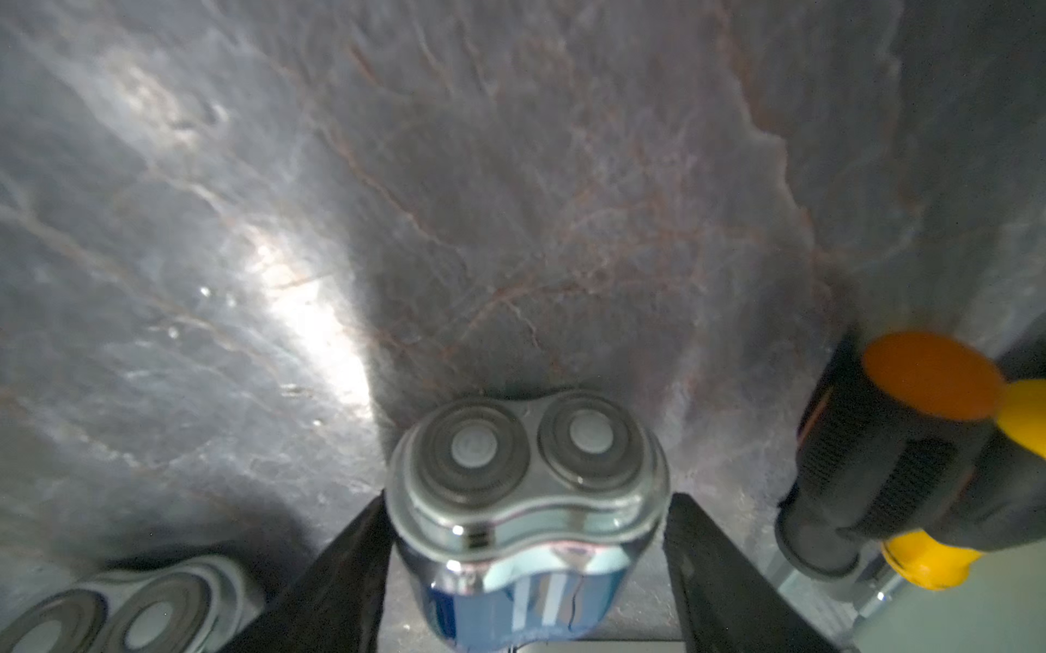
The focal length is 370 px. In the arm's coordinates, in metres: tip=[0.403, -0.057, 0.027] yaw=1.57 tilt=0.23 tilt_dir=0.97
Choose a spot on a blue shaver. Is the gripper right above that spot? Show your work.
Blue shaver: at (526, 469)
Going straight down, the gripper lands at: (528, 523)
Offset right in the picture: about -0.002 m
Offset up in the picture: about 0.033 m
Picture right, in the arm's axes = (cos(yaw), sin(yaw)) = (cos(1.57), sin(1.57)) = (0.001, 1.000)
Picture up, in the arm's axes = (-sin(yaw), cos(yaw)) = (-1.000, 0.001)
Move = offset right * picture right + offset up * picture up = -0.002 * (0.001, 1.000) + 0.033 * (-1.000, 0.001) = (-0.033, -0.002) m
New position = tip + move = (0.403, -0.057) + (-0.033, -0.002) = (0.370, -0.059) m
Distance to move = sqrt((-0.033)^2 + (-0.002)^2) = 0.033 m
Lined up (within 0.02 m)? 0.033 >= 0.02, so no
